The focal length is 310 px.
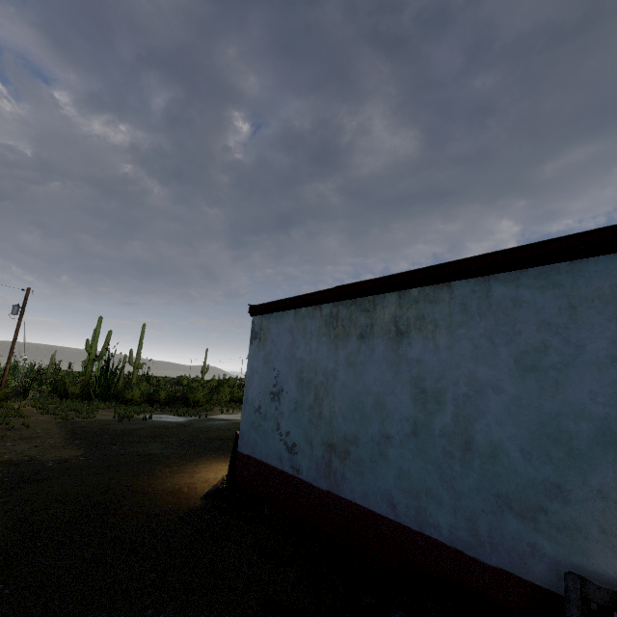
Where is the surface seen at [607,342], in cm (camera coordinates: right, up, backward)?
(283, -32, -292)

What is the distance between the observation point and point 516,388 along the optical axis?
3.38 m

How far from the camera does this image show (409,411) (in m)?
4.25

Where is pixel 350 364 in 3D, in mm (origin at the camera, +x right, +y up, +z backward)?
(704, -946, -5176)

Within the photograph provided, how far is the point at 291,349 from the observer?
6418mm

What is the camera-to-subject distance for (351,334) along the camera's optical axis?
208 inches

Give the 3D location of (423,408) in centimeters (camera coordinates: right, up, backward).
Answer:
(153, -133, -411)

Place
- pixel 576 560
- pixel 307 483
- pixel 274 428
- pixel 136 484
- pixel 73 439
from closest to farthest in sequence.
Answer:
1. pixel 576 560
2. pixel 307 483
3. pixel 274 428
4. pixel 136 484
5. pixel 73 439

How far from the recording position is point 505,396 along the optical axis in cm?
344

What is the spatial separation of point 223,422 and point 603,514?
19097mm

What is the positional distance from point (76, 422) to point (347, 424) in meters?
18.0

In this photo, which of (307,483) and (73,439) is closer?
(307,483)

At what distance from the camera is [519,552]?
310 cm

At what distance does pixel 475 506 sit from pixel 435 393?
126 cm

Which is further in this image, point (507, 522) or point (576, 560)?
point (507, 522)

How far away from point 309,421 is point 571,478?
12.1 ft

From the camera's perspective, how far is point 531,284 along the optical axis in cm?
347

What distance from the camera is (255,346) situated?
745cm

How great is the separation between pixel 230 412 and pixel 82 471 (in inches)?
744

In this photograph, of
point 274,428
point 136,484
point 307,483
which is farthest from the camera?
point 136,484

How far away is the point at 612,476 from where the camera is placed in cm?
273

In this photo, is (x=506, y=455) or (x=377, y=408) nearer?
(x=506, y=455)

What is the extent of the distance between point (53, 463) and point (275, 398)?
23.3 ft
